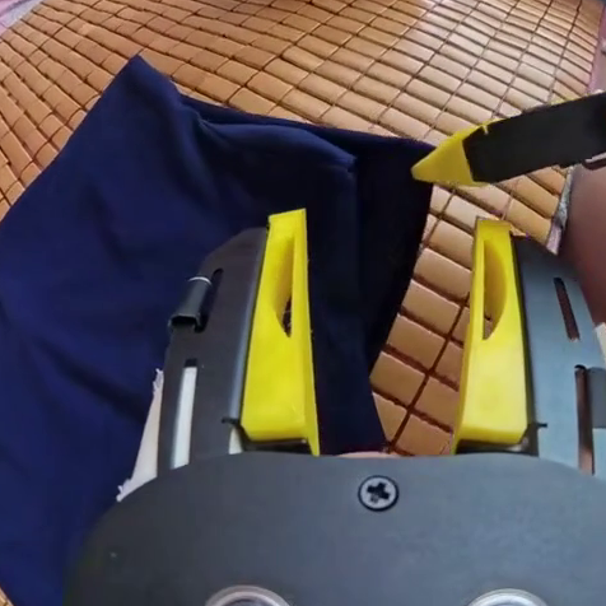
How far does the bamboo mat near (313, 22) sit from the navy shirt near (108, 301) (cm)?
Approximately 29.9 cm.
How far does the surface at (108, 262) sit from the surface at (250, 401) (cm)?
Approximately 19.7 cm.
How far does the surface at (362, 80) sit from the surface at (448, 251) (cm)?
Approximately 16.1 cm.
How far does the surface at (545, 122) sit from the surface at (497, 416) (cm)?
Approximately 10.8 cm.
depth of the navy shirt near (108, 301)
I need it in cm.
It's about 22.0 cm away.
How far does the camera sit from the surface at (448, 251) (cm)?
That's 20.3 cm.
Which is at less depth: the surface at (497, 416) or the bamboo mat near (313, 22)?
The surface at (497, 416) is closer.
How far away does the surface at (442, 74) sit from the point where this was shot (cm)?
24.2 cm or so.
